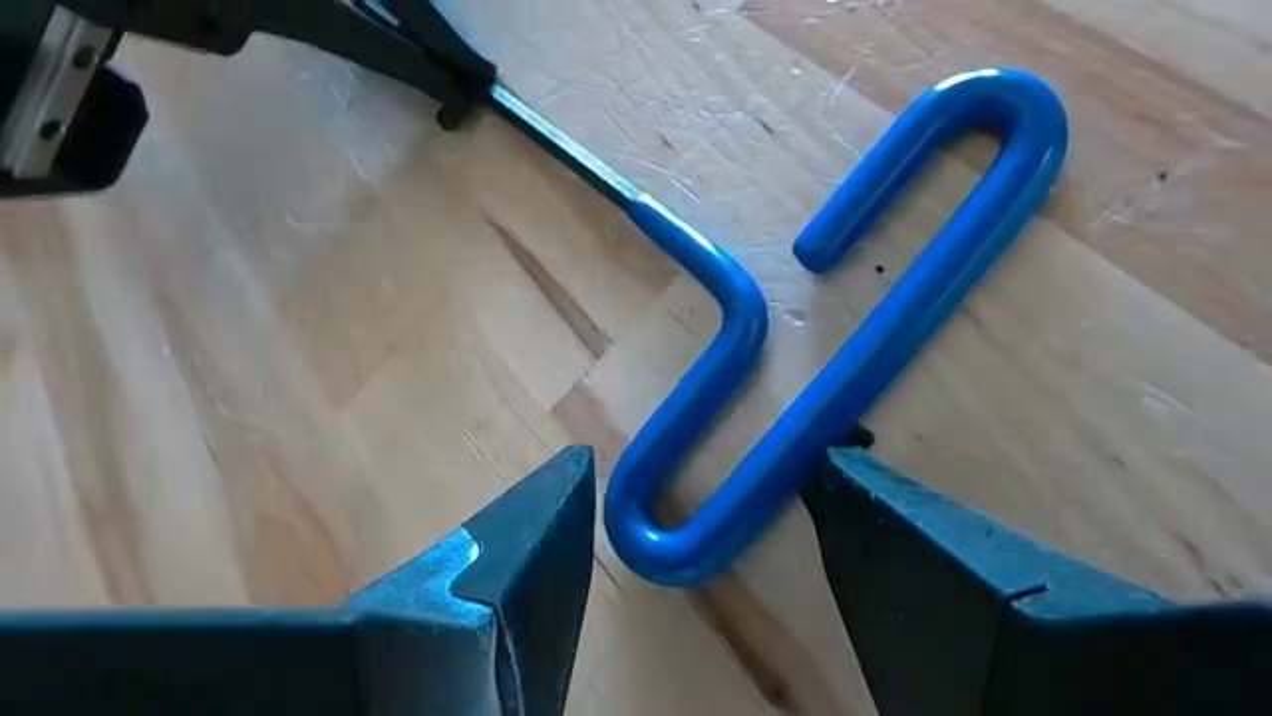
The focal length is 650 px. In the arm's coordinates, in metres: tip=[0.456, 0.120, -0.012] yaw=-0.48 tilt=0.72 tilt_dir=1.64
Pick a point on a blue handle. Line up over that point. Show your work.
Blue handle: at (996, 100)
Spot straight below the gripper: (711, 469)
Error right in the picture ≈ 0.049 m
Error up in the picture ≈ 0.054 m
Picture right, in the arm's axes = (cos(yaw), sin(yaw)) = (cos(-0.48), sin(-0.48)) = (0.887, -0.462)
Picture up, in the arm's axes = (-sin(yaw), cos(yaw)) = (0.462, 0.887)
Move = error right * picture right + error up * picture up = 0.049 * (0.887, -0.462) + 0.054 * (0.462, 0.887) = (0.068, 0.025) m
Goal = tip + move = (0.456, 0.120) + (0.068, 0.025) = (0.524, 0.145) m
Distance to move = sqrt(0.068^2 + 0.025^2) = 0.072 m
Lined up before the move (within 0.02 m)? 0.072 >= 0.02, so no
